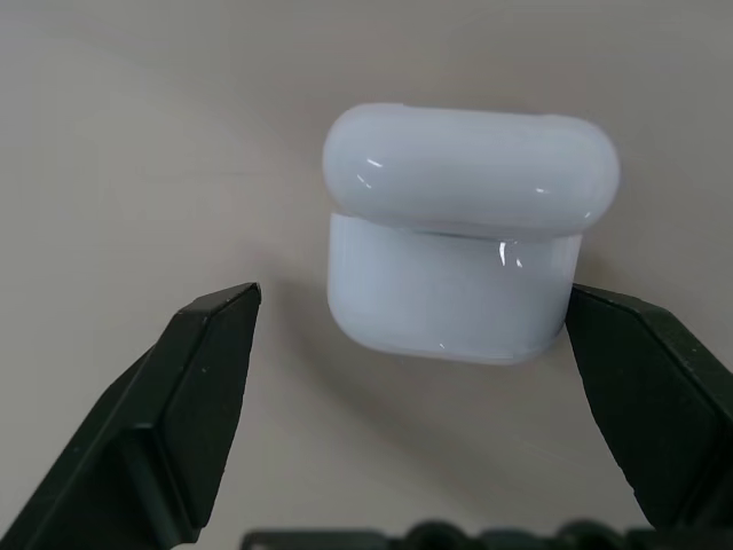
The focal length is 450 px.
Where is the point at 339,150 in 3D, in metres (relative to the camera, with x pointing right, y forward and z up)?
(-0.004, 0.069, 0.019)

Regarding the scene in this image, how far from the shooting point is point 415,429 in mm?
99

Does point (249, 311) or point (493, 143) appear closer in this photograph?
point (493, 143)

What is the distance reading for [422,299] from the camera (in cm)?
8.6

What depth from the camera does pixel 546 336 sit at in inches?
3.37

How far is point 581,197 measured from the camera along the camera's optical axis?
0.07 metres

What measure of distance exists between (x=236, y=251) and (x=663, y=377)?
88mm

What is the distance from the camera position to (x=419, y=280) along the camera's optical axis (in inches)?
3.34

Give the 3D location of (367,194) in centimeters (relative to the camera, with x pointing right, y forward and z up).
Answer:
(0.0, 6.9, 1.3)

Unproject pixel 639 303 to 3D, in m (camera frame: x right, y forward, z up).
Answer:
(0.047, 0.077, -0.004)

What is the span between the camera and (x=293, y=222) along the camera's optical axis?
0.10 metres

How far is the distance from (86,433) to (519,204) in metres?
0.07

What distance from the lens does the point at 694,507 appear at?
62mm

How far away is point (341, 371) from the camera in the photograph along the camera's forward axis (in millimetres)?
101

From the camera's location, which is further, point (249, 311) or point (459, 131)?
point (249, 311)

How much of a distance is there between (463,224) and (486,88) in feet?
0.13

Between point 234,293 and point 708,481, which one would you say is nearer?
point 708,481

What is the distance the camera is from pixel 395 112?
0.225 ft

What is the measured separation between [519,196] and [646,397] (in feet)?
0.12

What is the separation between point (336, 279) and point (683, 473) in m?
0.06
